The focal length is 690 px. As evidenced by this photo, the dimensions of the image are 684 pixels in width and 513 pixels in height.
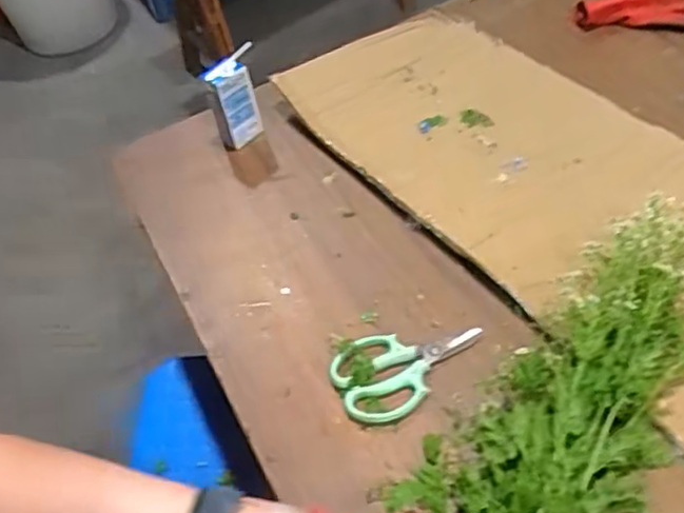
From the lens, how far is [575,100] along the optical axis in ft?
2.96

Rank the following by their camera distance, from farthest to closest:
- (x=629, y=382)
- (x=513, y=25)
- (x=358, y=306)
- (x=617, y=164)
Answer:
(x=513, y=25) → (x=617, y=164) → (x=358, y=306) → (x=629, y=382)

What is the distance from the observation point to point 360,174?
0.87m

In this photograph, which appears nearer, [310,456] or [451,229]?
[310,456]

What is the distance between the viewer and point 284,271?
2.624 feet

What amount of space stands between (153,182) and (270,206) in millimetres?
161

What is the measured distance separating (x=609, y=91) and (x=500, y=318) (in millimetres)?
426

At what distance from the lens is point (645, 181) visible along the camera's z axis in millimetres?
805

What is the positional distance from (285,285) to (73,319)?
109.4 cm

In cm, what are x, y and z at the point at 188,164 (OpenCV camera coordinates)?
(-20.2, -12.0, 89.9)

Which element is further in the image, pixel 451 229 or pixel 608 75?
pixel 608 75

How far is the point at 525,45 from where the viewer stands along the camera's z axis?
3.453 feet

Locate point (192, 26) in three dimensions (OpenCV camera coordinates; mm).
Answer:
(-487, -745, 2226)

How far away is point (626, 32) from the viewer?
1.07 m

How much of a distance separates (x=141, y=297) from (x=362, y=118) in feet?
2.82

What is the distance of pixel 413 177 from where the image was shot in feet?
2.78

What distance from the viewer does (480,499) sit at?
567 mm

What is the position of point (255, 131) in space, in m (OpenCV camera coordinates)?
(-0.118, -0.170, 0.932)

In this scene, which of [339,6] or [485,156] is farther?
[339,6]

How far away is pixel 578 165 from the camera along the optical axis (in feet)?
2.77

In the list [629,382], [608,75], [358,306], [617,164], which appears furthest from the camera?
[608,75]

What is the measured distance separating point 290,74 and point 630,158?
45.2cm

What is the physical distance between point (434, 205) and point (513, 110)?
0.20 m
